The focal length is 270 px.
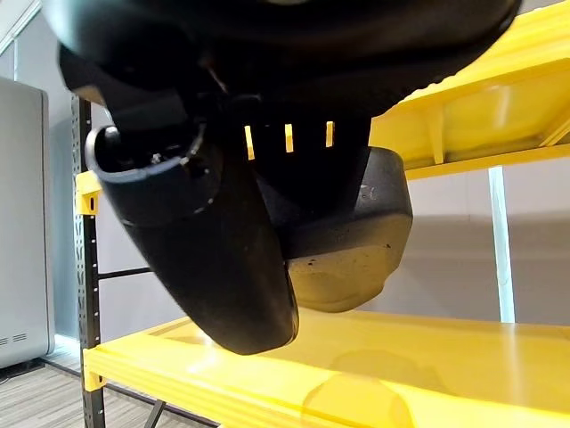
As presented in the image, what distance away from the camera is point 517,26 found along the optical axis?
22.3cm

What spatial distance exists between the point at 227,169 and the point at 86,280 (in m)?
0.737

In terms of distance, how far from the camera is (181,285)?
0.232ft

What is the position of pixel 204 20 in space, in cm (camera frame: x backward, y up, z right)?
(-4.1, 3.1, -1.2)

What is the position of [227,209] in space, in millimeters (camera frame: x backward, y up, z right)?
(-63, 3, -13)

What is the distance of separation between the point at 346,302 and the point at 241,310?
2.72 inches

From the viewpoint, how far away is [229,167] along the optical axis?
0.201ft

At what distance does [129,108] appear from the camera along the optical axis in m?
0.054

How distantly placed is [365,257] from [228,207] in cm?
5.5

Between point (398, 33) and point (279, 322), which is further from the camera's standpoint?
point (279, 322)

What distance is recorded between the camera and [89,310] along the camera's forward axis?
635 millimetres

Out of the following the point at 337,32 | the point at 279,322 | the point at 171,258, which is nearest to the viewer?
the point at 337,32

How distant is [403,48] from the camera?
0.046 meters

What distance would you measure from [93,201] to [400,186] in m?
0.702

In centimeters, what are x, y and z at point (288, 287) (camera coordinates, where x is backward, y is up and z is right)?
(-9.0, -2.2, 0.2)

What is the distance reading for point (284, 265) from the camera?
88mm

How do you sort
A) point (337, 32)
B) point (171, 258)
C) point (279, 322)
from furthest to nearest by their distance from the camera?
point (279, 322) > point (171, 258) > point (337, 32)

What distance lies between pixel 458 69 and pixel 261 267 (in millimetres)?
63

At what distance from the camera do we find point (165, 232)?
61mm

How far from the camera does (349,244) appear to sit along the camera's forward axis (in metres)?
0.086

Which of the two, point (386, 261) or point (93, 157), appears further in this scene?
point (386, 261)

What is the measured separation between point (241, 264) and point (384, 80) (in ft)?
0.174
